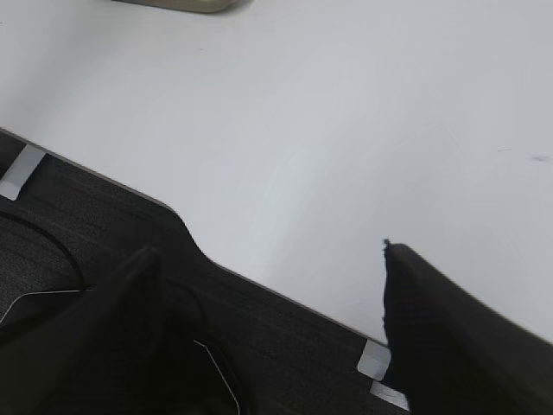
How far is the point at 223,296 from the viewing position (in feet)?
3.415

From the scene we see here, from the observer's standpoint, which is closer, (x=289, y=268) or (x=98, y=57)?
(x=289, y=268)

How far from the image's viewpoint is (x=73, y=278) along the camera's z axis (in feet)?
3.508

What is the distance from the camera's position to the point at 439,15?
0.385 m

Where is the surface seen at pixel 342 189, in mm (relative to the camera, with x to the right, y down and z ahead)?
(50, -2, 327)

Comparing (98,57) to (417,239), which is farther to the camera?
(98,57)

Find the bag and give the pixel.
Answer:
(187, 4)

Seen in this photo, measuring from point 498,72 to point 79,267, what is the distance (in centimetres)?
103.1

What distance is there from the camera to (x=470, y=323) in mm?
80

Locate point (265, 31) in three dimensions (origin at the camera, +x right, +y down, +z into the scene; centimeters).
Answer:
(-1.1, -14.4, 38.2)

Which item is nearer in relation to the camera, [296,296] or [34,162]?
[296,296]

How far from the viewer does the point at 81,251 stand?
3.586ft

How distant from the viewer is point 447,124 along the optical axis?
0.346 m

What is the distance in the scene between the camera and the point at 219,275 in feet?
3.478

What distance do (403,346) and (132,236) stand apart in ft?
3.542

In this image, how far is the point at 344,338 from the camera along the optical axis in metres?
1.003

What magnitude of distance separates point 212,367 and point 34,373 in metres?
0.890

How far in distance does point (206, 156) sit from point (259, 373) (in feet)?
2.567
